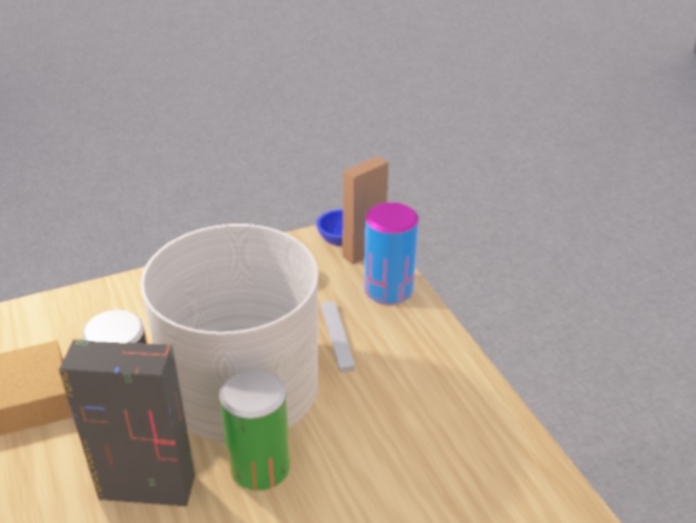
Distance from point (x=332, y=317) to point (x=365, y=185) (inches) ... 7 inches
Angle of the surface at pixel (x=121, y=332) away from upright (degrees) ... 90 deg
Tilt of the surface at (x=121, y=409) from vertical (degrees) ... 0 deg
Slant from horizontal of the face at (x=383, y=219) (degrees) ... 2 deg
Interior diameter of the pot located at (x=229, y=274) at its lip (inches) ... 7 inches
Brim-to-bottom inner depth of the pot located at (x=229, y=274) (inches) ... 6 inches
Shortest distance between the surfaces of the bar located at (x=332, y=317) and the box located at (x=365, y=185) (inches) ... 4 inches
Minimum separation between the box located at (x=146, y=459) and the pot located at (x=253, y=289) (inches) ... 2 inches
